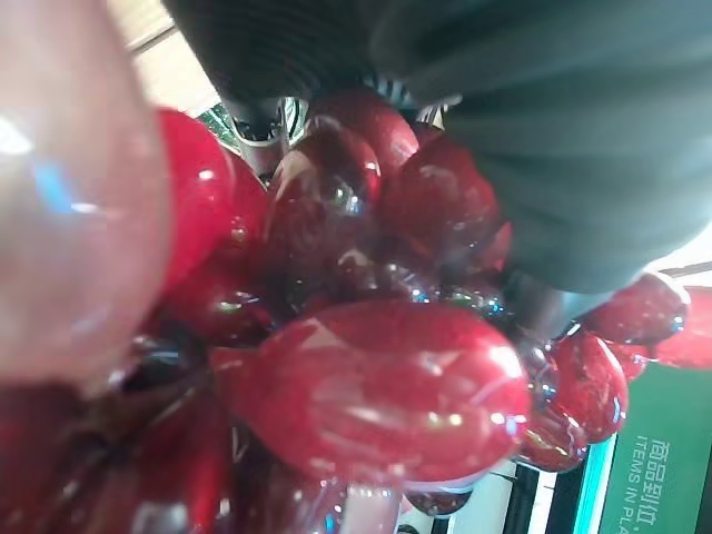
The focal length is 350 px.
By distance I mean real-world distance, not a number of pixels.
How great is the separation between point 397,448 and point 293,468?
0.02m

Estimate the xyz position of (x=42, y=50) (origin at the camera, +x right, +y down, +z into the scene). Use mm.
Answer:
(-43, -32, 46)

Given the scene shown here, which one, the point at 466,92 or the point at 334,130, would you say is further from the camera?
the point at 334,130

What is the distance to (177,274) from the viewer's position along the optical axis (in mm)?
73

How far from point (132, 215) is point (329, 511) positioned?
0.06 meters

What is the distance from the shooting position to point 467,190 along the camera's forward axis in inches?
2.53

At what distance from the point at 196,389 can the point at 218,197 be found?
0.04 m

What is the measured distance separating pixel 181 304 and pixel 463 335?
0.186 ft

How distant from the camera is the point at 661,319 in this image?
8.9 cm

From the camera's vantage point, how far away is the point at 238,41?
6.7 cm

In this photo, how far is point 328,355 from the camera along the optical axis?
6.5 centimetres

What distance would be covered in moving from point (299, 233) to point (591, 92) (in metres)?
0.05

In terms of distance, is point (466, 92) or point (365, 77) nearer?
point (466, 92)

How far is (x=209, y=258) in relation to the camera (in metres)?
0.08

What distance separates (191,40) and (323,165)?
0.04m

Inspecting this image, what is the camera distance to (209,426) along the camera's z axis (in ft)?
0.20

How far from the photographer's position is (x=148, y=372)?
0.218ft

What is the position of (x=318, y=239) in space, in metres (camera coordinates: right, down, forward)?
(-0.009, -0.010, 0.072)

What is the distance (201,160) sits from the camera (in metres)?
0.07

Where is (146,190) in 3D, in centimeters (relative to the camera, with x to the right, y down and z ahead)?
(-3.8, -1.7, 6.1)
